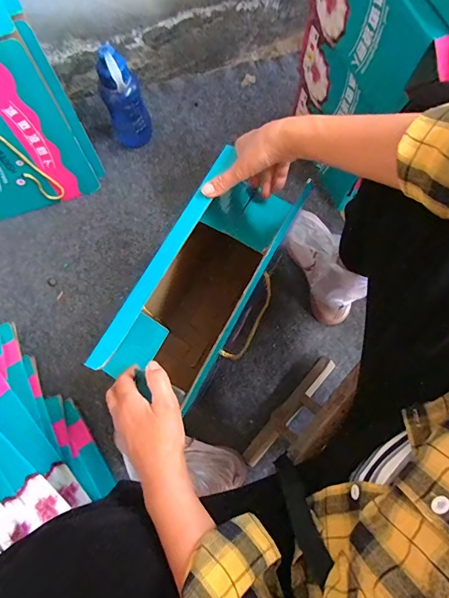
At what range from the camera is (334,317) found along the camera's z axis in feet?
2.374

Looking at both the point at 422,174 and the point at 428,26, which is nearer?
the point at 422,174

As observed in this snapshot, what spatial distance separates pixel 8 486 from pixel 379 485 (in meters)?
0.520

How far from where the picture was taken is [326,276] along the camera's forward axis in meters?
0.609

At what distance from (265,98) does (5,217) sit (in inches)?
26.42

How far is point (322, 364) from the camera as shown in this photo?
744 mm

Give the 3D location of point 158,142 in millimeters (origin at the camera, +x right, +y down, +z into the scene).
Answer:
(-155, -365, 867)

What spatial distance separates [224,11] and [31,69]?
1.426 ft

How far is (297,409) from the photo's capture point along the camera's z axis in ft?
2.374

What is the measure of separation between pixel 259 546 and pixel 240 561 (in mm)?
24

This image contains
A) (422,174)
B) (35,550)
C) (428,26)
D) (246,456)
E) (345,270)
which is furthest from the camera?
(246,456)

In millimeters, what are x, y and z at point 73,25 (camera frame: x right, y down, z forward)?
(-290, -525, 714)

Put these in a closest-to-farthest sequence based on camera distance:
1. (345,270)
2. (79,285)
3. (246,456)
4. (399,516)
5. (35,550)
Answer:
(399,516)
(35,550)
(345,270)
(246,456)
(79,285)

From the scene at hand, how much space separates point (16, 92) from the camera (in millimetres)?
624

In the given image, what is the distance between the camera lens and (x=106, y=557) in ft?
1.213

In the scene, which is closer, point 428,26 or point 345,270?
point 428,26

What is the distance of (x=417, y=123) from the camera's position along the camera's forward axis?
300 mm

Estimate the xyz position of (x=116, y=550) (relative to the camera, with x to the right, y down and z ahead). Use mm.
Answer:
(-110, 256, 379)

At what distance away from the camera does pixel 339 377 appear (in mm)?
745

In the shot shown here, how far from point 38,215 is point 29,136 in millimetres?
195

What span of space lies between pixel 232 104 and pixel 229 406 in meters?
0.703

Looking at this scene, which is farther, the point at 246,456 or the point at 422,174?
the point at 246,456

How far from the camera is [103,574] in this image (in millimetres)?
359
